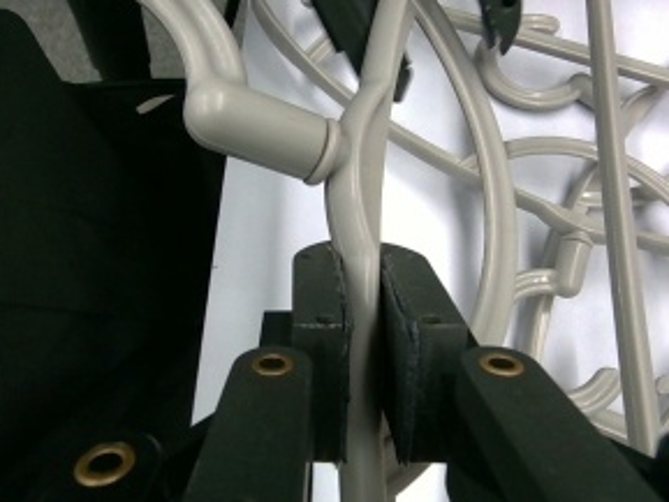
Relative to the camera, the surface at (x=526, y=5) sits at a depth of 30.8 cm.
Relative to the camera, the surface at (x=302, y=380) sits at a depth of 6.6 cm.
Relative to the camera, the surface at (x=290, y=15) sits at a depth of 30.4 cm.
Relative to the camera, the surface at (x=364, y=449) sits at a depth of 8.5 cm.
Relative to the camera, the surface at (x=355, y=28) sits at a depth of 11.8 cm.
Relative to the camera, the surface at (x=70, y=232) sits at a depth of 27.6 cm.
